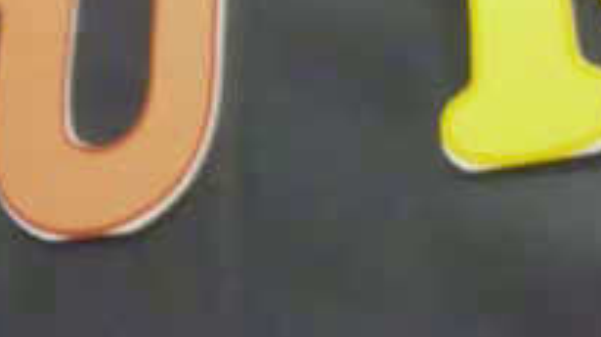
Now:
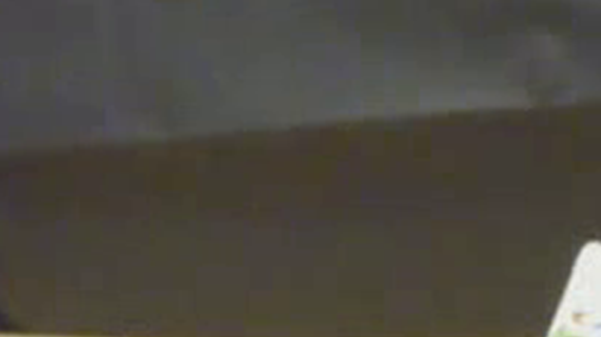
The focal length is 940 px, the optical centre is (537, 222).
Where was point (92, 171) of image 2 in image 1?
out of view
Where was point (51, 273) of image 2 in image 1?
out of view
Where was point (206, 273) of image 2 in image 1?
out of view
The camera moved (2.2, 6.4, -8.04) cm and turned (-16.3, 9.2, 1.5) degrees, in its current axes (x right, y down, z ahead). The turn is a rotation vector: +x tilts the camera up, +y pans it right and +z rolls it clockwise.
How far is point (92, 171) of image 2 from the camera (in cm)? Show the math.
In image 1: out of view, so can't triangulate
Estimated depth ≈ 66.0 cm
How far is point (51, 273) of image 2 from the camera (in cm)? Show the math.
In image 1: out of view, so can't triangulate
Estimated depth ≈ 71.3 cm
